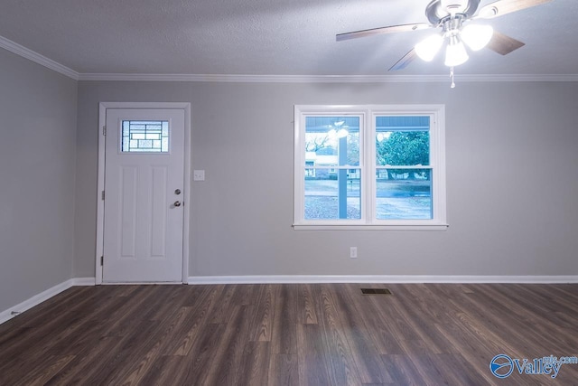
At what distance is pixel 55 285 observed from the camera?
292cm

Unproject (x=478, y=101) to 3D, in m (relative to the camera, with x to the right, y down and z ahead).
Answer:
(2.25, -1.08, 3.22)

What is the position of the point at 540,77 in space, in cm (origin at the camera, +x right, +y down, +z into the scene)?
(294, -135, 316)

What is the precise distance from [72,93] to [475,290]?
5.05 m

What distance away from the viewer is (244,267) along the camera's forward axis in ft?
10.6

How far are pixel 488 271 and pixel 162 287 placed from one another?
382 cm

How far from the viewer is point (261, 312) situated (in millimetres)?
2504

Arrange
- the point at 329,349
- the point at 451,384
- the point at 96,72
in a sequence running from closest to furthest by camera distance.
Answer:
the point at 451,384
the point at 329,349
the point at 96,72

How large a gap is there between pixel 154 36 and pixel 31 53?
1333 millimetres

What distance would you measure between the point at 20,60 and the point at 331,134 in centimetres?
318

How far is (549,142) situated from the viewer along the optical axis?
3.19 m

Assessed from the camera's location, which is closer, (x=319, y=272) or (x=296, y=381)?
(x=296, y=381)

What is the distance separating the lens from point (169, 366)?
177cm

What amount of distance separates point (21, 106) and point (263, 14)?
7.95 ft

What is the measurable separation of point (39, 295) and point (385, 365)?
3276 millimetres

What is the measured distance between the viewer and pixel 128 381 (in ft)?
5.39

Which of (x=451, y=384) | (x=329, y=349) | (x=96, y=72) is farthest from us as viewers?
(x=96, y=72)

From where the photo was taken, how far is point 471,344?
200cm

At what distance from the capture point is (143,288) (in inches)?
120

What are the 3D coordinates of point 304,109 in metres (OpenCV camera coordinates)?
(0.19, -0.99, 3.23)

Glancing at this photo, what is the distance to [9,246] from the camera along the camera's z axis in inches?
96.1

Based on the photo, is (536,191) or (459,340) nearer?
(459,340)
